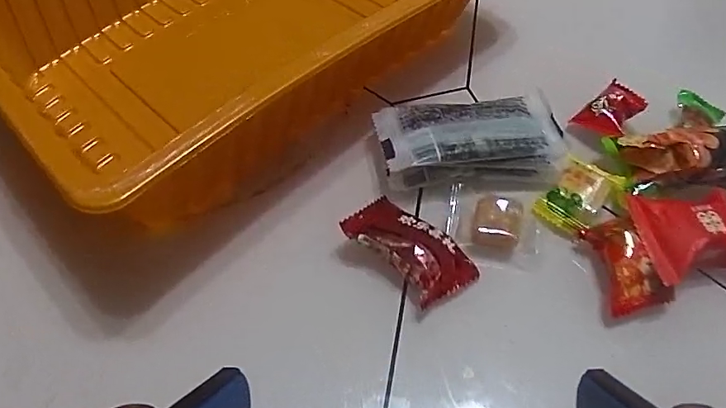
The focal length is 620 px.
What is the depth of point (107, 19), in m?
0.336
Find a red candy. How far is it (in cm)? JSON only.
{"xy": [685, 236], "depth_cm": 25.4}
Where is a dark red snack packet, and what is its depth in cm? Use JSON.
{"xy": [429, 258], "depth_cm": 24.9}
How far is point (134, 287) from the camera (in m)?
0.246
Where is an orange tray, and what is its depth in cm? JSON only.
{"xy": [172, 42], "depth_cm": 33.3}
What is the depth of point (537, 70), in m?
0.350
